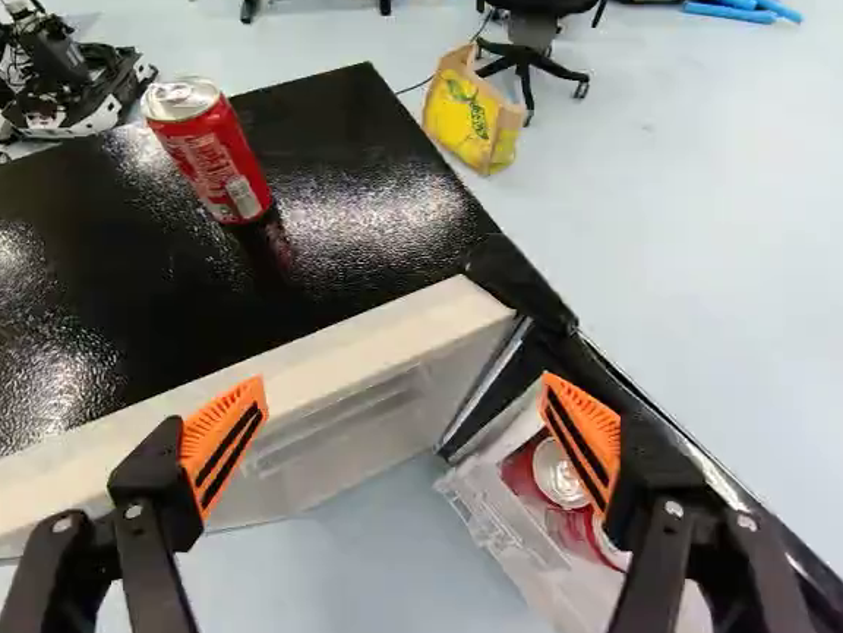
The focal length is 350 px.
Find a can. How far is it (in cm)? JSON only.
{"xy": [189, 115], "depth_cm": 23.5}
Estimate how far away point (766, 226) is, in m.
1.344
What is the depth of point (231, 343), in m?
0.267
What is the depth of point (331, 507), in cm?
88.5
